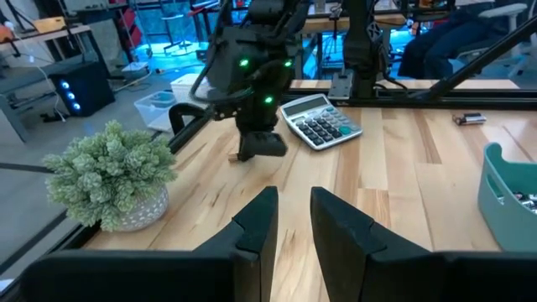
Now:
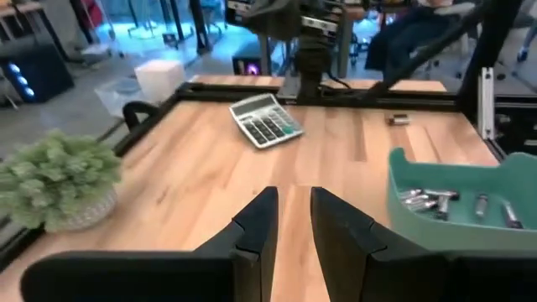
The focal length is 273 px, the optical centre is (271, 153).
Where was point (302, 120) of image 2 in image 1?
[358, 121]
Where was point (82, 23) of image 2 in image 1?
[124, 43]
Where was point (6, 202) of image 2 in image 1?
[63, 197]
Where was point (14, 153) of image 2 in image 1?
[74, 146]
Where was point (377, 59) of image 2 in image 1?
[411, 68]
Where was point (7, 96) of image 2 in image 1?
[57, 110]
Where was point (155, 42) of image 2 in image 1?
[189, 58]
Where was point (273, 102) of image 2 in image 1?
[325, 103]
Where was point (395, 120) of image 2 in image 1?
[467, 119]
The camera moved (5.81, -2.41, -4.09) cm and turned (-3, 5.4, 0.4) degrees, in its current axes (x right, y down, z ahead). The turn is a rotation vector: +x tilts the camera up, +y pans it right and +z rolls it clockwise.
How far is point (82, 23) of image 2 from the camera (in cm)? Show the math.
Match in image 1: (124, 43)
Lens distortion: small
Without the rotation = (124, 43) rotated by (3, -5.4, -0.4) degrees = (84, 20)
Shift in y = 20 - 23 = -3 px, too small to triangulate
Estimated depth ≈ 422.1 cm
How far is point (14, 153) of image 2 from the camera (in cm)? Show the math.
Match in image 1: (74, 146)
Lens distortion: small
Without the rotation = (74, 146) rotated by (3, -5.4, -0.4) degrees = (31, 132)
Shift in y = 132 - 153 = -21 px
Pixels from centre = 132 - 153 = -21 px
Depth = (focal length * move down - pixels from centre * move ahead) / shift = (273 * (-2.41) - (-21) * (-4.09)) / (-21) = (-657.93 - 85.89) / (-21) = -743.82 / (-21) = 35.4 cm
